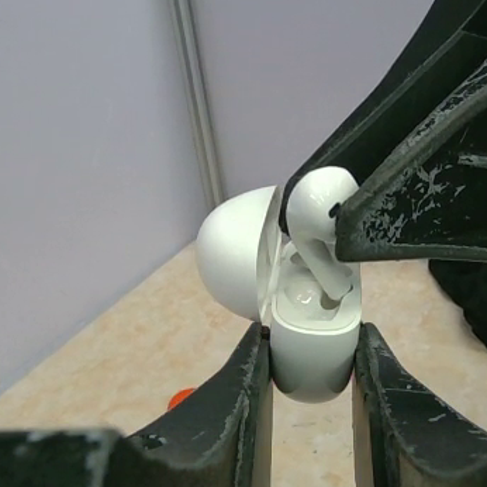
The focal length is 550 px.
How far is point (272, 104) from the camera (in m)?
0.892
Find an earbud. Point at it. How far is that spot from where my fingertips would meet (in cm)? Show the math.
Where the fingertips would meet: at (316, 337), depth ≈ 14.9 cm
Earbud: at (320, 194), depth ≈ 11.6 cm
Ahead = object depth − fingertip depth = 11.6 − 14.9 = -3.3 cm
Right of the fingertips ≈ 0.1 cm
Down from the fingertips ≈ -3.4 cm
Total distance = √(ahead² + right² + down²) = √((-3.3)² + 0.1² + (-3.4)²) = 4.7 cm
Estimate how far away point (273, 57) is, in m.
0.852
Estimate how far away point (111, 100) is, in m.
0.775
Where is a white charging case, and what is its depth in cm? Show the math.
Location: (254, 272)
Opposite edges: (228, 201), (350, 371)
Apparent span = √((350 − 228)² + (371 − 201)²) = 209 px
Physical span ≈ 4.8 cm
Distance = focal length × physical span / apparent span = 550 × 4.8 / 209 = 12.6 cm
